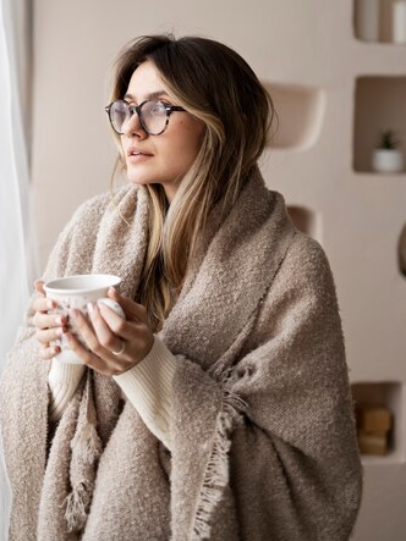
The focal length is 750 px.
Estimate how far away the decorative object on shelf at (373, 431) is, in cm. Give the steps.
Endpoints: (375, 406), (375, 456)
True size ≈ 16.2 cm
Apparent size = 456 − 406 = 50 px
Depth = focal length × true size / apparent size = 750 × 16.2 / 50 = 243.0 cm
